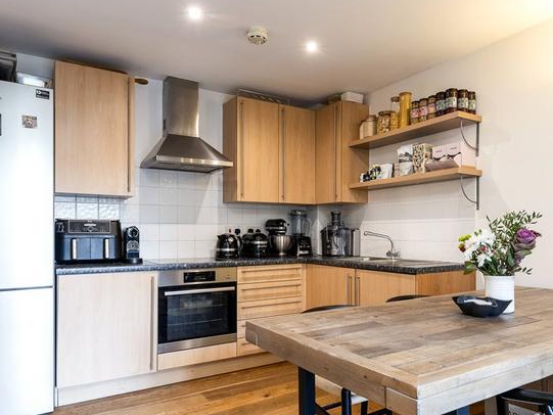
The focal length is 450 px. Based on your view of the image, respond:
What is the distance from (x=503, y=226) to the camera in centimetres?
168

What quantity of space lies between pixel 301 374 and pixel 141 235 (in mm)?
2487

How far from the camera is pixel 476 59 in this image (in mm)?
3083

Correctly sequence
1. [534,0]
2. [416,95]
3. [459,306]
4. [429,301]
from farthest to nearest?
[416,95]
[534,0]
[429,301]
[459,306]

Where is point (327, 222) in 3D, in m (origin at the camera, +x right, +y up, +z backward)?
(0.55, -0.16, -4.55)

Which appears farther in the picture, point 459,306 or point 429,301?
point 429,301

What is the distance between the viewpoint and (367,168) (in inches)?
162

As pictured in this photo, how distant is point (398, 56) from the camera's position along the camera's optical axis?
3.28 metres

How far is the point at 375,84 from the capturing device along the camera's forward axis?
3.92m

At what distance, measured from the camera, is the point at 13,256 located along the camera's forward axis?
2.78 m

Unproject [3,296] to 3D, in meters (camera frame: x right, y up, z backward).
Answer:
(-1.55, -0.53, -2.74)

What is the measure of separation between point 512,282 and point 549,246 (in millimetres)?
1214

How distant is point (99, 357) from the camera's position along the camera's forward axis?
10.0ft

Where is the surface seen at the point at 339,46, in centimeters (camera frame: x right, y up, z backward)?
(46, 111, -314)

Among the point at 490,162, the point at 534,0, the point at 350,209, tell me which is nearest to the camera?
the point at 534,0

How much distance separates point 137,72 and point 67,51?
1.75 ft

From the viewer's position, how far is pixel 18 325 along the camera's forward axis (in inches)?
109

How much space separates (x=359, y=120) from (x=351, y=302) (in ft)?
5.72

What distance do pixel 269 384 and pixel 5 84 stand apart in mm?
2542

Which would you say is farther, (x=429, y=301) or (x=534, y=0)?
(x=534, y=0)

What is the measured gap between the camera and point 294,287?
378cm

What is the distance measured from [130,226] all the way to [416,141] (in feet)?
7.96

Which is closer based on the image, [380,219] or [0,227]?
[0,227]
